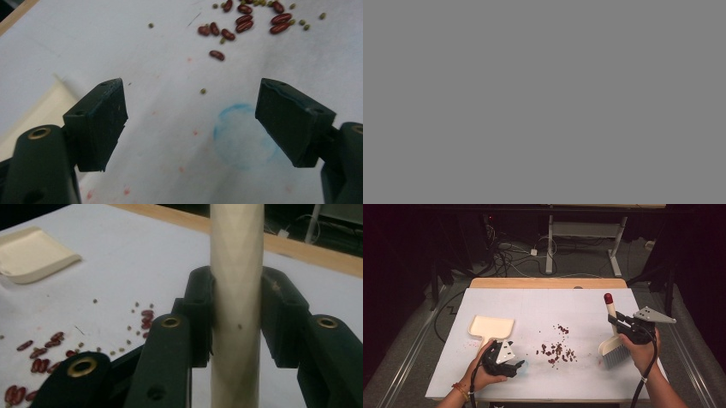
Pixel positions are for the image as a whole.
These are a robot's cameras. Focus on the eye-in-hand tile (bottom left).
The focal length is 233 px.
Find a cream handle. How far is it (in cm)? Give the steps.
Pixel: (236, 258)
Opposite edges: (216, 279), (260, 279)
Span in pixels = 260 − 216 = 44 px
Actual span ≈ 1.8 cm
Distance = focal length × actual span / span in pixels = 233 × 1.8 / 44 = 9.5 cm
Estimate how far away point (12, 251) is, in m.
0.423
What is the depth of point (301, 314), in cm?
7.6
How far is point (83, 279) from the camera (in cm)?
36.7
